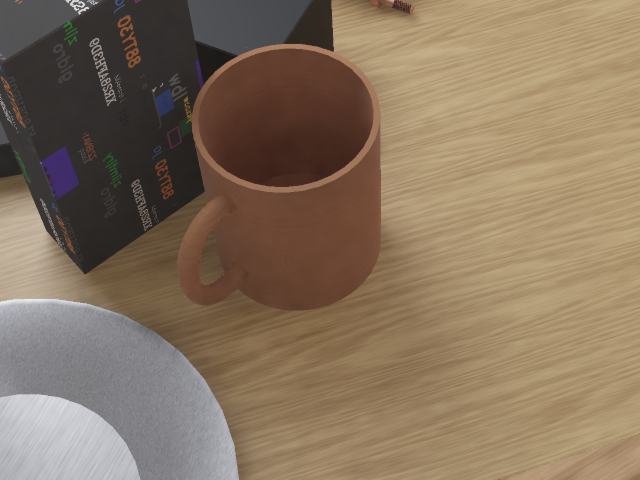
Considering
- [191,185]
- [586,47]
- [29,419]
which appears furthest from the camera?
[586,47]

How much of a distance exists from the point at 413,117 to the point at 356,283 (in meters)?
0.116

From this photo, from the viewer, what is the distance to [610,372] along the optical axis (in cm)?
61.2

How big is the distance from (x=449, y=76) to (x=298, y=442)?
24.1 cm

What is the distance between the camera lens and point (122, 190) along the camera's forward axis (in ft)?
2.064

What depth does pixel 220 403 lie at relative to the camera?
61.3 centimetres

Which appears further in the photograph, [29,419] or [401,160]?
[401,160]

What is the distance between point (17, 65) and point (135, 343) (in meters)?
0.159

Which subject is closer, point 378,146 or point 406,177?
point 378,146

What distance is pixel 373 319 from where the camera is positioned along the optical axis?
63.4 cm

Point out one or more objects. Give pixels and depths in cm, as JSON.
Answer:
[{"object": "bolt", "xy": [395, 5], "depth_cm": 74.1}]

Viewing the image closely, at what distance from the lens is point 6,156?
0.678 m

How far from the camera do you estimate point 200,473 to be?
579mm

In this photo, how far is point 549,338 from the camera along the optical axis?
624 millimetres

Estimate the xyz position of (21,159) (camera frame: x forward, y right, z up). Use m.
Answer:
(0.607, -0.145, 0.039)

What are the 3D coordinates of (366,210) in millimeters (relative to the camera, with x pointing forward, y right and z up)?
(597, 22, 14)

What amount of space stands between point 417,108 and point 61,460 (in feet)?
0.908

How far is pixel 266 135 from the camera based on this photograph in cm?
64.8
